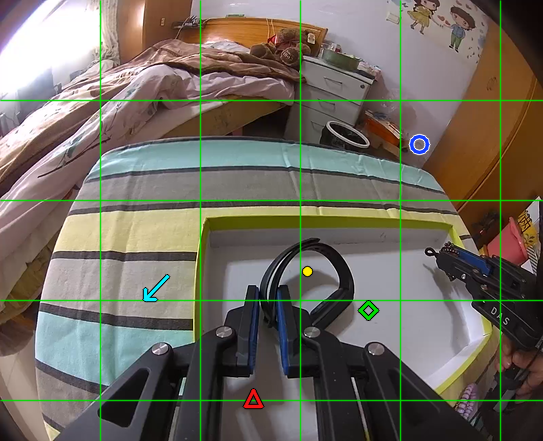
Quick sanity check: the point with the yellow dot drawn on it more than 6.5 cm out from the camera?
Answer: Yes
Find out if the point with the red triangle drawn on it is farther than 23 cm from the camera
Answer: No
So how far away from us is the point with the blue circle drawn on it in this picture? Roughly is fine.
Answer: ~114 cm
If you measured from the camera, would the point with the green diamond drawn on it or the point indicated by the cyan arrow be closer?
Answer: The point indicated by the cyan arrow
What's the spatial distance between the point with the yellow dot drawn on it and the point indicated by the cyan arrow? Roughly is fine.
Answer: ~12 cm
